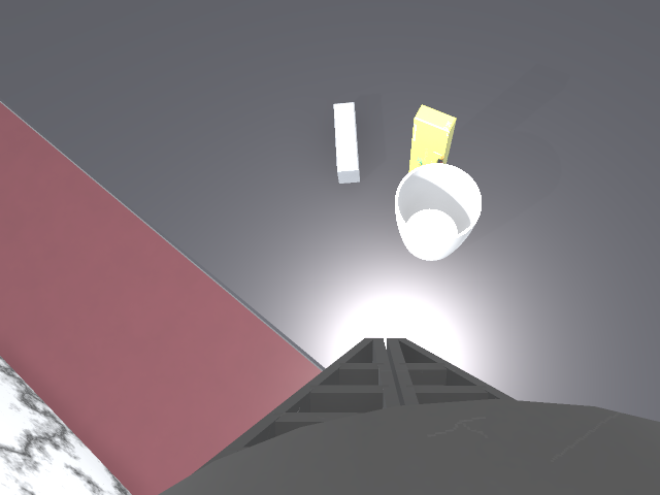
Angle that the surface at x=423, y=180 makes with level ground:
86°
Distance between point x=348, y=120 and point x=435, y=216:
9.4cm
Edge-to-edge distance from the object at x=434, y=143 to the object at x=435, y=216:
0.8cm
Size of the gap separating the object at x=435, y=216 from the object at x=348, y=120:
4.1cm
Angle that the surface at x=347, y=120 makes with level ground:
0°
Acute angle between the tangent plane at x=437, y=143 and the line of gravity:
0°
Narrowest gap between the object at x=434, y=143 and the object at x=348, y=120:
3.5cm
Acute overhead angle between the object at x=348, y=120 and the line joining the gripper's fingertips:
87°
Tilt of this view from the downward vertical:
21°
